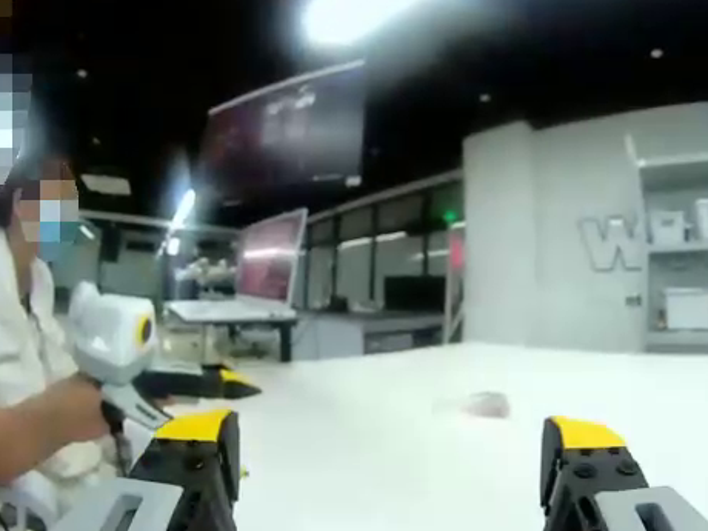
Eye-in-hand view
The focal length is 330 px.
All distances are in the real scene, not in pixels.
The distance of the spot at pixel (513, 143) from the spot at pixel (553, 157) is about 42 centimeters.
Seen from the camera, the spot at pixel (536, 293) lies at a depth of 252 centimeters.
The 3D distance between the spot at pixel (465, 25) and the spot at pixel (305, 274) comes to 414 centimeters.
